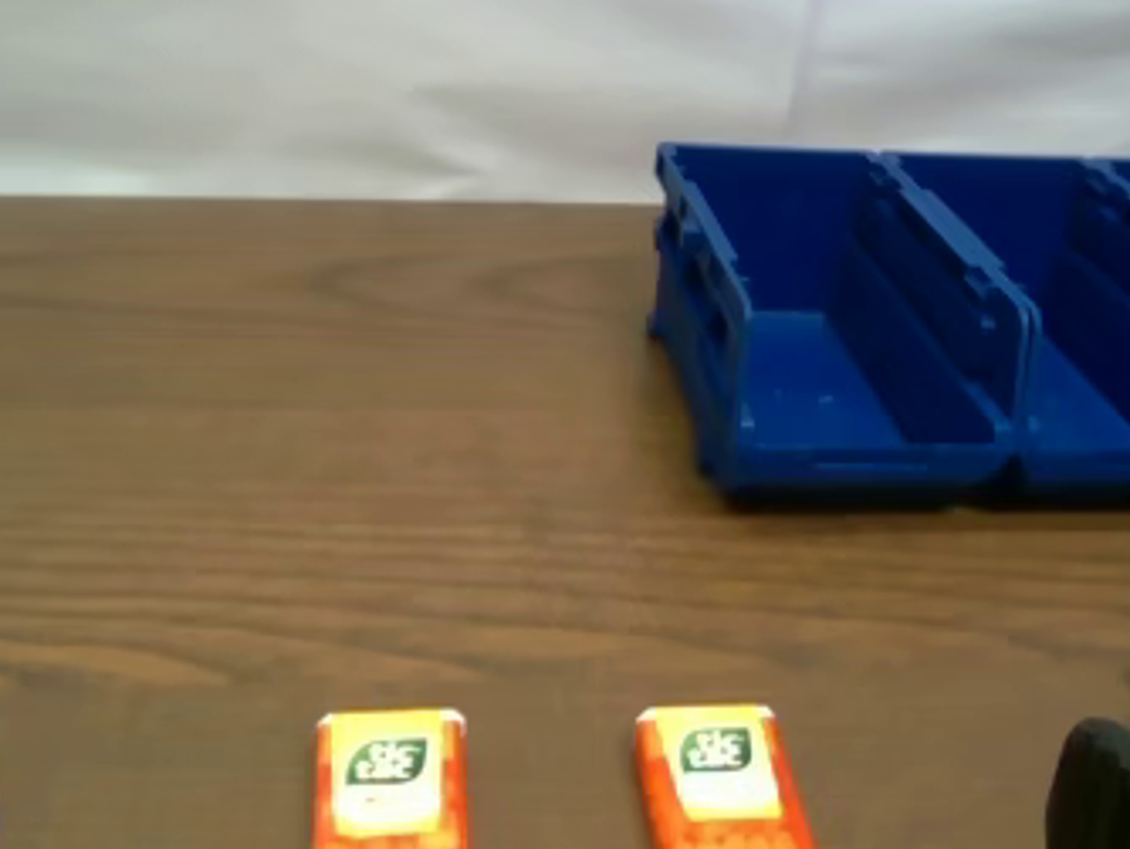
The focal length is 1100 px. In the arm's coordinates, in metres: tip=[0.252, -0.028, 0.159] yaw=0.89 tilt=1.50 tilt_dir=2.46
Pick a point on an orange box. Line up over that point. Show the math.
Orange box: at (729, 816)
Where the gripper would land: below the picture
Offset right in the picture ≈ 0.059 m
Offset up in the picture ≈ 0.117 m
Picture right, in the arm's axes = (cos(yaw), sin(yaw)) = (cos(0.89), sin(0.89)) = (0.629, 0.777)
Picture up, in the arm's axes = (-sin(yaw), cos(yaw)) = (-0.777, 0.629)
Move = offset right × picture right + offset up × picture up = 0.059 × (0.629, 0.777) + 0.117 × (-0.777, 0.629) = (-0.054, 0.119) m
Target = tip + move = (0.252, -0.028) + (-0.054, 0.119) = (0.198, 0.091) m
Distance to move = √((-0.054)² + 0.119²) = 0.131 m
Lined up before the move (within 0.02 m)? 0.131 ≥ 0.02, so no
